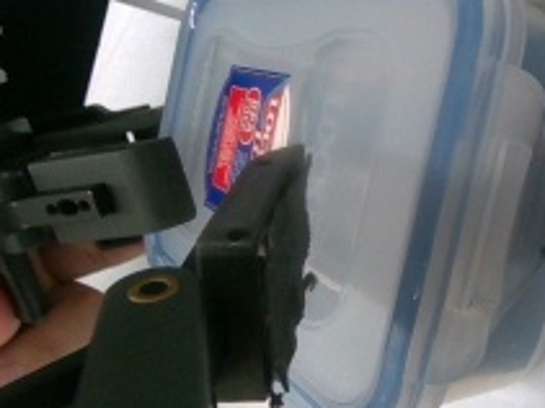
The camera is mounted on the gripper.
camera to the point at <280, 259> distance pls
No need to be exact.
0.08 metres
Could you tell me how far apart the point at <81, 138> and the container at <370, 63> really are? No need to be exact.
0.15 metres
How much more depth does the point at <267, 37> have than the point at <543, 272>? No need to be exact.
0.02 metres
How far away does the container at <370, 63> sit from the point where this was shot? No need to be exact.
0.08 metres
Tell me if the point at <517, 73> is farther away than the point at <127, 29>. (Y/N)
N
Which is closer to where the photo was taken from, the point at <81, 138> or the point at <202, 194>?
the point at <202, 194>
If you measured straight from the point at <267, 37> to the point at <517, 73> with a ruler, what would you get? No need to be exact.
0.07 metres
